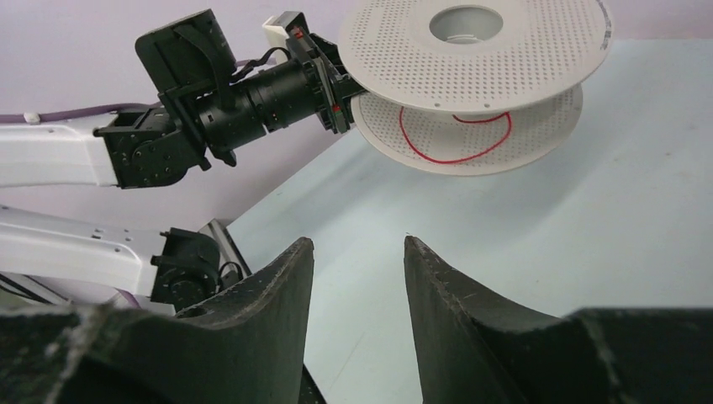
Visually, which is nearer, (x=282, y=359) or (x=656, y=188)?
(x=282, y=359)

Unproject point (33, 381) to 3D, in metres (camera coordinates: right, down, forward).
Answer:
(-0.028, 0.015, 0.030)

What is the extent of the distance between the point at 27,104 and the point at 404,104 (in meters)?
0.626

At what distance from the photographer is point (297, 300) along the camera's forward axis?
10.8cm

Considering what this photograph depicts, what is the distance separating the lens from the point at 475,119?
300 millimetres

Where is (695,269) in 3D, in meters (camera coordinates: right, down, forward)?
(0.285, 0.056, 0.303)

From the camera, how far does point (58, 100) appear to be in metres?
0.564

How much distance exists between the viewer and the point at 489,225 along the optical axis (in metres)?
0.434

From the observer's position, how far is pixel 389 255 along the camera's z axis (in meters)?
0.472

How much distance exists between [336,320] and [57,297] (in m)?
0.526

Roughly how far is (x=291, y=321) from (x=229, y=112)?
277mm

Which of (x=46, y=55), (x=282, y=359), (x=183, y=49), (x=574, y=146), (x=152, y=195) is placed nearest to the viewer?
(x=282, y=359)

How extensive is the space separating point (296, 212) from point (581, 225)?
43.6 cm

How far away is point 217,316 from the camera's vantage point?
0.070 meters

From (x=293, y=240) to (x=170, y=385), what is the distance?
550 mm

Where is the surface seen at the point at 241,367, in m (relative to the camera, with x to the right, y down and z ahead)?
(-0.020, 0.027, 0.060)

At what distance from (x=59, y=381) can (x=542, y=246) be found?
0.416 m

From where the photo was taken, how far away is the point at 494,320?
0.217 ft

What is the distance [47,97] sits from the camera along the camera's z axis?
1.825ft

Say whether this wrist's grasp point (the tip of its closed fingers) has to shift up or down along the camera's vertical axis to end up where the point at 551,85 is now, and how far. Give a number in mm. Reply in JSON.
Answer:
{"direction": "up", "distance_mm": 92}

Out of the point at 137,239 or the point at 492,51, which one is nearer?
the point at 492,51

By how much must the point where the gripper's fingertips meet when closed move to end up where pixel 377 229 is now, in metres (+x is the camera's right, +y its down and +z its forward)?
(0.026, 0.020, 0.370)

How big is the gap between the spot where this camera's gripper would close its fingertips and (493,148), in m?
0.182

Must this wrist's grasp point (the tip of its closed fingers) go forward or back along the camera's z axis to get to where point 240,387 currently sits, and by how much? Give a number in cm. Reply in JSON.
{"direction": "back", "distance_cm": 8.6}

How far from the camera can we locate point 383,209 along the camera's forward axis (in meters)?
0.544

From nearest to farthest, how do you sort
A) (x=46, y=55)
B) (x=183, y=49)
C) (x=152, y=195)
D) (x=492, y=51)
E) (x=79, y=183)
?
(x=492, y=51) < (x=183, y=49) < (x=79, y=183) < (x=46, y=55) < (x=152, y=195)
